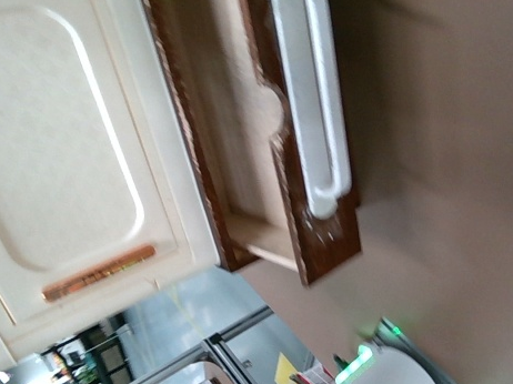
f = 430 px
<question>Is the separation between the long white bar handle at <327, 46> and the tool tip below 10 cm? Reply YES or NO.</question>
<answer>NO.</answer>
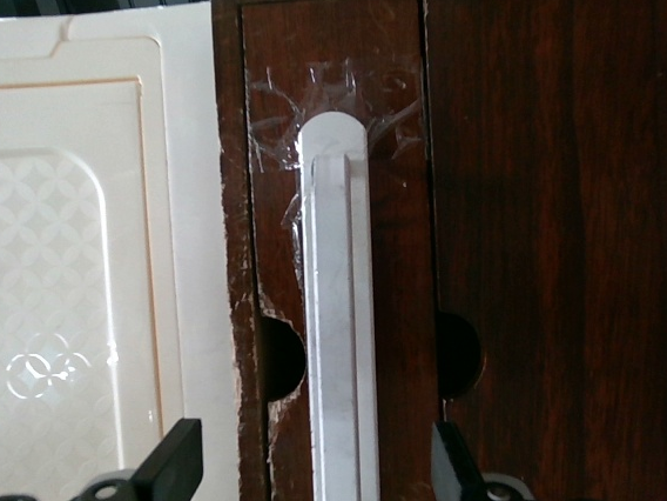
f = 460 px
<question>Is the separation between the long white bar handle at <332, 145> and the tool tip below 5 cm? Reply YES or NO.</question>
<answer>NO.</answer>
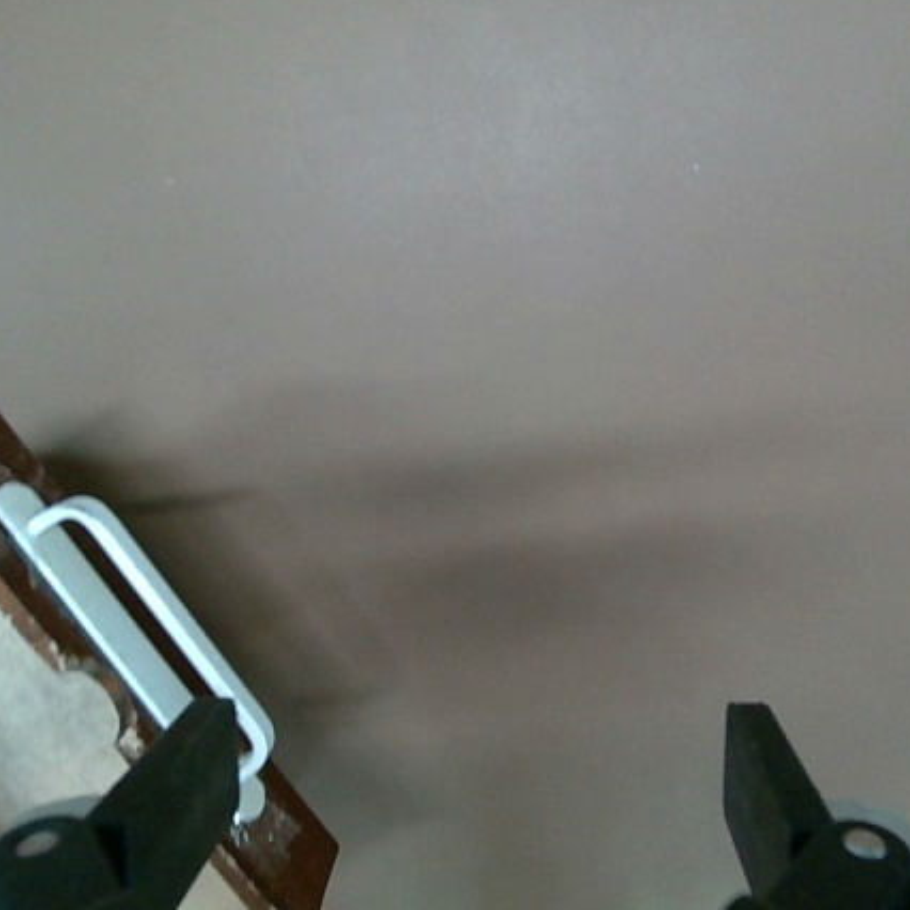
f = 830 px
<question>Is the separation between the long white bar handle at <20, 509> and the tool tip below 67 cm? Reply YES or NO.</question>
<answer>YES.</answer>
